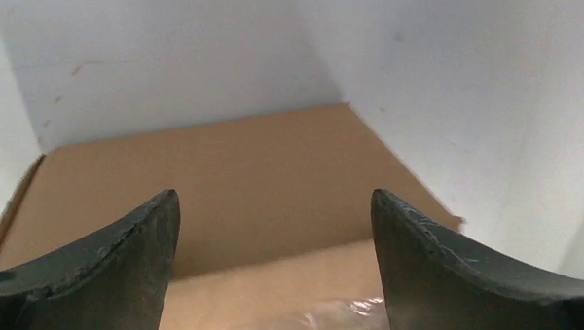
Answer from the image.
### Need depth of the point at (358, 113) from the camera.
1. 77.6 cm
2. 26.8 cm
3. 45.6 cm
2

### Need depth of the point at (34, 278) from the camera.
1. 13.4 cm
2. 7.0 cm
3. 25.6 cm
2

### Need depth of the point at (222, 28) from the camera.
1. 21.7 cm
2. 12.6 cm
1

